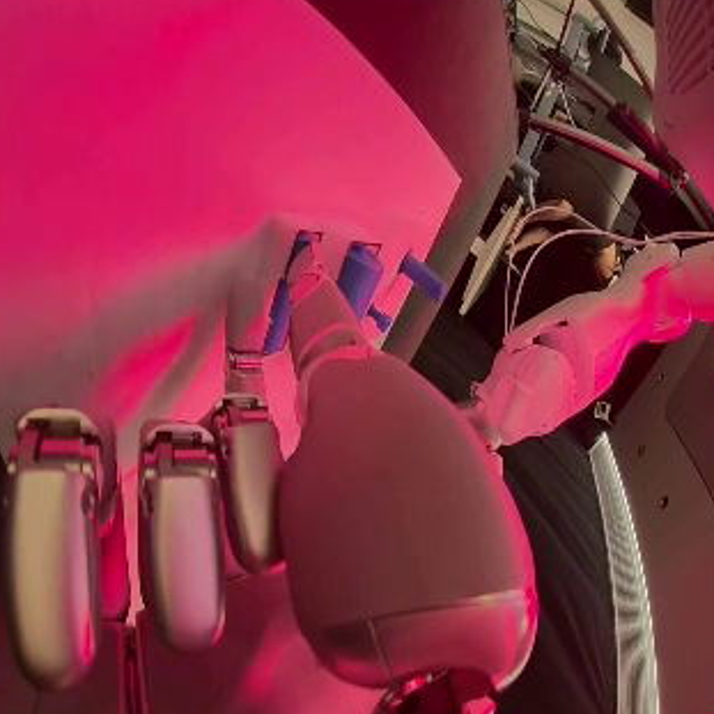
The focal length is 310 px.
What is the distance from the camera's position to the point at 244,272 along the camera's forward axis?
126 mm

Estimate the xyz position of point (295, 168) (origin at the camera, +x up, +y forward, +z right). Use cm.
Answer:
(6.4, 12.1, -2.4)

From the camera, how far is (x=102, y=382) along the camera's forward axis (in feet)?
0.280

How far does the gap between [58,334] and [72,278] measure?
1.5cm

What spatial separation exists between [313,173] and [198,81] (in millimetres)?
67

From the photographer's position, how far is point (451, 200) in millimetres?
336

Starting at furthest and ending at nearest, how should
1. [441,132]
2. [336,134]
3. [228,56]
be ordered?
[441,132], [336,134], [228,56]

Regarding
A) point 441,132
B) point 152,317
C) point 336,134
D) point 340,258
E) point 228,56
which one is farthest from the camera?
point 441,132

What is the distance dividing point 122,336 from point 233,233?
5.1 cm

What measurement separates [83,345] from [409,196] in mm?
226

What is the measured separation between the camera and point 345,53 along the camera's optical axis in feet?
0.366

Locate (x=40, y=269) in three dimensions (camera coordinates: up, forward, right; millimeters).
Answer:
(21, 52, -81)

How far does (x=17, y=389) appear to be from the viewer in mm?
56

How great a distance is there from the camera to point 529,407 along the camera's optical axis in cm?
35.4

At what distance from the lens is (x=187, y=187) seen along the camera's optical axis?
3.30 inches

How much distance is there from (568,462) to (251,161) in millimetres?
2472

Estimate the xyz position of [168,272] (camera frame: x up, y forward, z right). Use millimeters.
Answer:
(25, 92, -63)

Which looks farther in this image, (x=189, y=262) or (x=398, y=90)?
(x=398, y=90)

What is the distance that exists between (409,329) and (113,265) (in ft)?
1.694

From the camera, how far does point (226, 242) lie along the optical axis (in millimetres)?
109

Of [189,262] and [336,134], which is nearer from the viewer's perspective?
[189,262]

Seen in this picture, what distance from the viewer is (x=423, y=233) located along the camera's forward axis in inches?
11.87

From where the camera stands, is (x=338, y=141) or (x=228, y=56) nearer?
(x=228, y=56)
